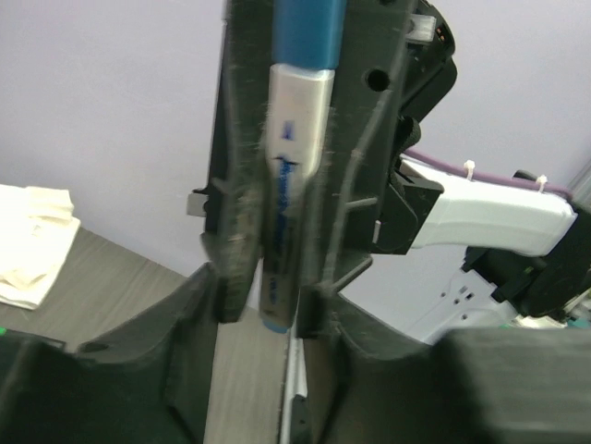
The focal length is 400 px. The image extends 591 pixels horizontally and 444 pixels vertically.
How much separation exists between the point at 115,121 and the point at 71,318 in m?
0.34

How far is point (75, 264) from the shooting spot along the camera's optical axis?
63.1 centimetres

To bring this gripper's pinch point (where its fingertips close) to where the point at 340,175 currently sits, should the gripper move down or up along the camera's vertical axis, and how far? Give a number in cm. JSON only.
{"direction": "up", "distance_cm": 3.1}

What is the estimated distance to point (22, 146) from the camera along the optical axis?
701 mm

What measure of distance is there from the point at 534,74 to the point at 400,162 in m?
0.48

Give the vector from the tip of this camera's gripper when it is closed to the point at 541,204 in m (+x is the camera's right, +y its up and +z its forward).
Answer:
(0.225, 0.033, 0.209)

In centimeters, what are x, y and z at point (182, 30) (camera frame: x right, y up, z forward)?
(-17.9, 30.3, 61.7)

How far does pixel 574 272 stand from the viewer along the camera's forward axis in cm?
40.1

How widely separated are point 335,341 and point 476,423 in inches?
1.77

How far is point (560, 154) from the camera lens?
672mm

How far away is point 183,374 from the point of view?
82mm

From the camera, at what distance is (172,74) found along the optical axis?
0.64 m

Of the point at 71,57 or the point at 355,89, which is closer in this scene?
the point at 355,89

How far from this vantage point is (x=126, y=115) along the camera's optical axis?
0.67 metres

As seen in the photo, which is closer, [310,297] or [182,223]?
[310,297]

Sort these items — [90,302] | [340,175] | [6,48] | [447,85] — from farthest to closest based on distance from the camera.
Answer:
[6,48], [90,302], [447,85], [340,175]

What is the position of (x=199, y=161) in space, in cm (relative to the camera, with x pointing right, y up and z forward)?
(-17.1, 10.7, 69.5)

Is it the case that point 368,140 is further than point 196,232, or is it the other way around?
point 196,232

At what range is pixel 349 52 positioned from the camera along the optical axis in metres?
0.12

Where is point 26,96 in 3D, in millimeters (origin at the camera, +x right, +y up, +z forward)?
(-476, 222, 666)

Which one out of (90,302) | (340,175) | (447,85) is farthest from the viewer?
(90,302)

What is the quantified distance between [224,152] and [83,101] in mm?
654

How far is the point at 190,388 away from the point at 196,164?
642mm

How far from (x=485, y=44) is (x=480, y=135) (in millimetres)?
135

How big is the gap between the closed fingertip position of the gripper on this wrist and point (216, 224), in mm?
24

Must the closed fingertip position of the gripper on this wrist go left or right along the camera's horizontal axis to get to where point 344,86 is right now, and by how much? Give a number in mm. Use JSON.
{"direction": "right", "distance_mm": 29}

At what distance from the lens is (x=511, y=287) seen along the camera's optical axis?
16.33 inches
